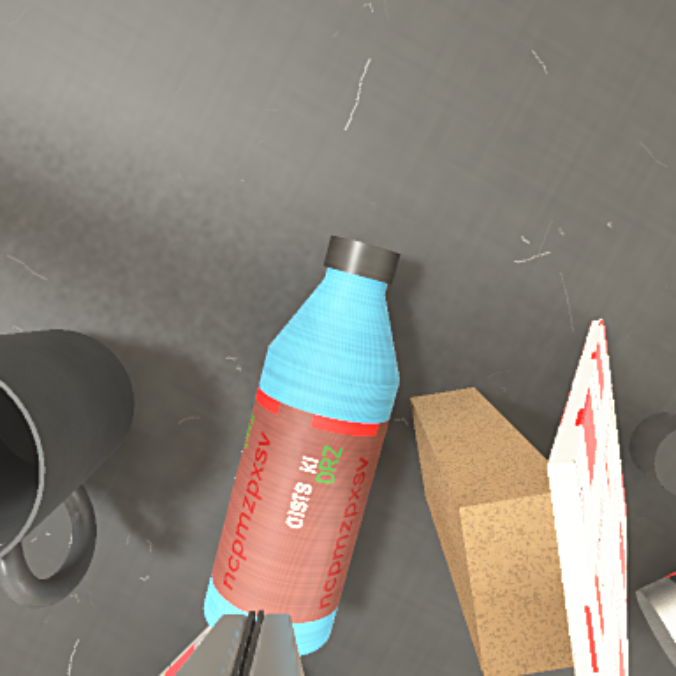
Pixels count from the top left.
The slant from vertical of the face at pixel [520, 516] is 90°.
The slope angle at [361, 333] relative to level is 32°.
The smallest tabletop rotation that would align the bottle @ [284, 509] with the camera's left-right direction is 75°.
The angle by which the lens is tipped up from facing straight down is 7°.
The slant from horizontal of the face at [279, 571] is 2°.
